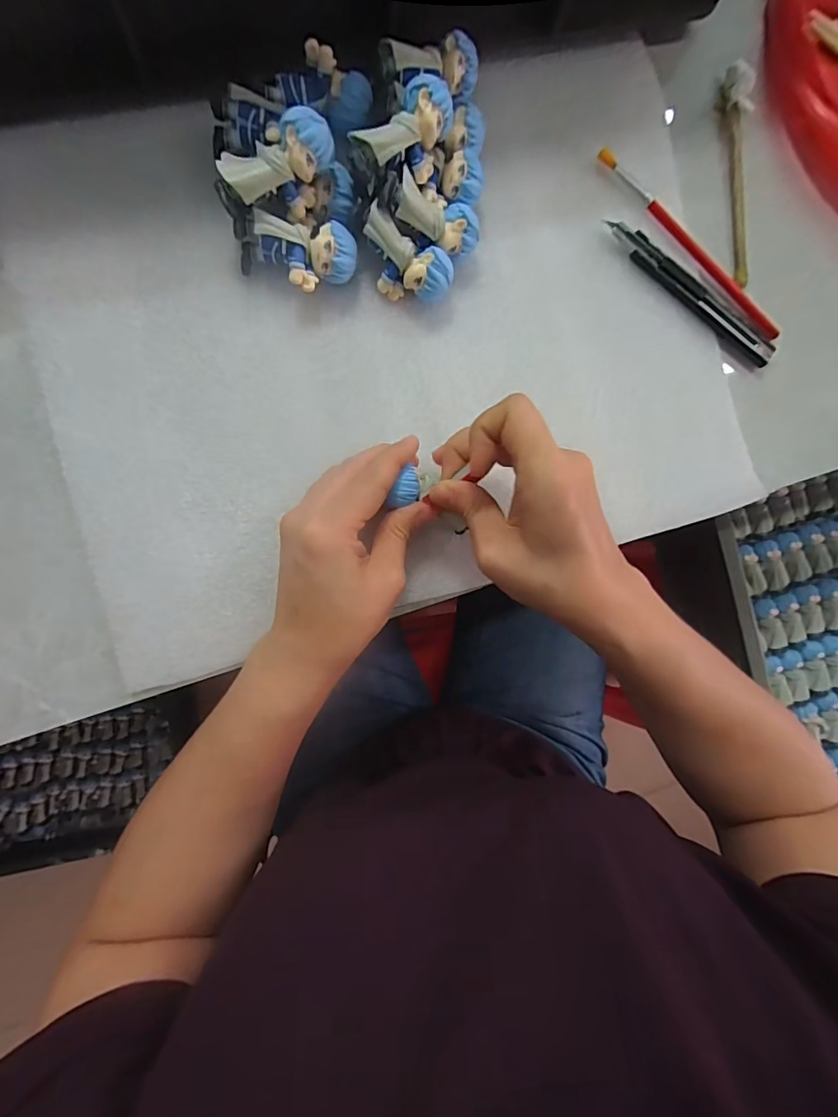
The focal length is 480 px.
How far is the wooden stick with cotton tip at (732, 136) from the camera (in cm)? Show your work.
Opposite edges: (742, 61), (734, 281)
True span across the line of sight ≈ 14.5 cm
Apparent span = sqrt((742 - 734)^2 + (281 - 61)^2) = 220 px
Distance from the camera = focal length * true span / apparent span = 480 * 14.5 / 220 = 31.6 cm
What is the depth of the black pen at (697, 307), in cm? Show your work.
Opposite edges: (634, 249), (768, 362)
True span across the line of sight ≈ 11.4 cm
Apparent span = sqrt((768 - 634)^2 + (362 - 249)^2) = 175 px
Distance from the camera = focal length * true span / apparent span = 480 * 11.4 / 175 = 31.3 cm
